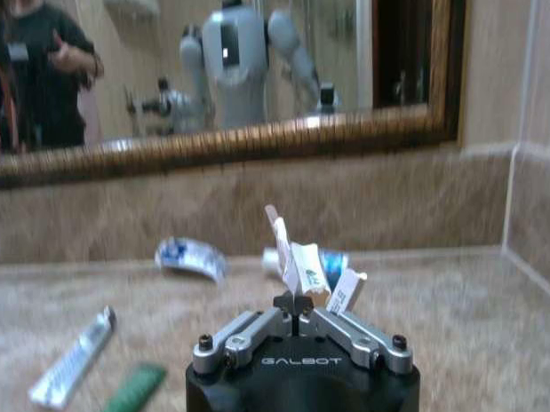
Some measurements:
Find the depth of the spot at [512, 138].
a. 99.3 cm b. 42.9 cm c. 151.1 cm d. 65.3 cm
b
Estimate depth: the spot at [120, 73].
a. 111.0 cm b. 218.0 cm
b
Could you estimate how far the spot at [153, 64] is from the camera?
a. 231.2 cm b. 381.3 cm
a
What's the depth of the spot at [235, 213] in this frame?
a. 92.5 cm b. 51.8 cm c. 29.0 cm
b
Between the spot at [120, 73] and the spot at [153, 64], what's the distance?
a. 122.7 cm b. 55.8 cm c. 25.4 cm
c
